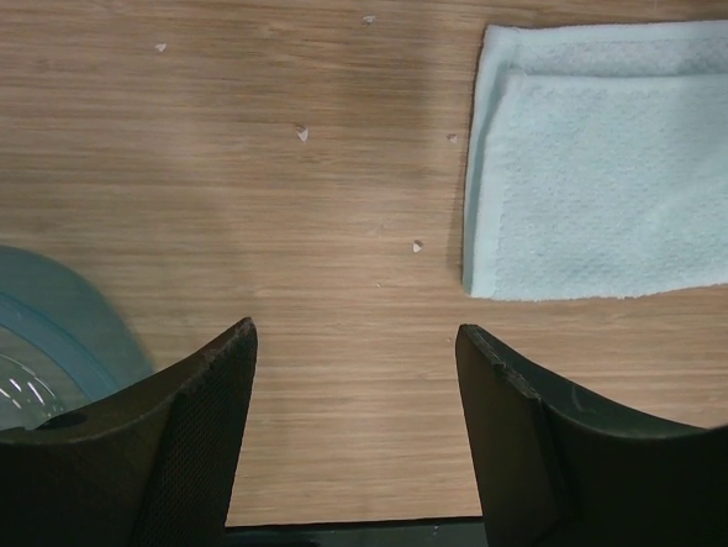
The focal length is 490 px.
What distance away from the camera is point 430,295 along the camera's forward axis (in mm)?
252

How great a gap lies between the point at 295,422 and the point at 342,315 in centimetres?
8.0

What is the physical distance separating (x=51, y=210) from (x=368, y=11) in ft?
0.532

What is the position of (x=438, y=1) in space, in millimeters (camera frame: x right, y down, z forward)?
(29, -106, 187)

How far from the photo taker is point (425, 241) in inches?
9.31

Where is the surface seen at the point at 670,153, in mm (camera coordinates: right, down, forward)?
(144, -56, 223)

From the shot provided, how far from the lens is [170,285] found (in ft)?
0.784

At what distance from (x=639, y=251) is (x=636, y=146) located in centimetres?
5.7

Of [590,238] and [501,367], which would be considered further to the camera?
[590,238]

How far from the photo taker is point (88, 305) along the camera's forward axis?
23.8 centimetres

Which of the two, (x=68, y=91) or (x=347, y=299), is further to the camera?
(x=347, y=299)

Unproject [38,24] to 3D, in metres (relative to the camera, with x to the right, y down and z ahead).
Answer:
(-0.122, -0.094, 0.182)

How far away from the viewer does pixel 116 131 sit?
0.202 m

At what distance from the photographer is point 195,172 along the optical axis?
0.213 m

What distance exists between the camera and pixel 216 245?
23.0cm

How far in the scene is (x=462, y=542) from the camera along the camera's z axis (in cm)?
35.4

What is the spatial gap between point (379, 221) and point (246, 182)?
63 millimetres

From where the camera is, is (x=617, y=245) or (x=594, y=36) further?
(x=617, y=245)

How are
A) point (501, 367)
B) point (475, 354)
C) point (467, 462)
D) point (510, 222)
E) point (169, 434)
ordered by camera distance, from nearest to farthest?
point (169, 434) < point (501, 367) < point (475, 354) < point (510, 222) < point (467, 462)

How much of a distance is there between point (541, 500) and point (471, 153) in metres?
0.165

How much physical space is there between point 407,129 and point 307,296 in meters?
0.096

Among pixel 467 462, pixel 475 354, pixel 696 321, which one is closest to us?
pixel 475 354

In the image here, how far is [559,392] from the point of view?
8.9cm
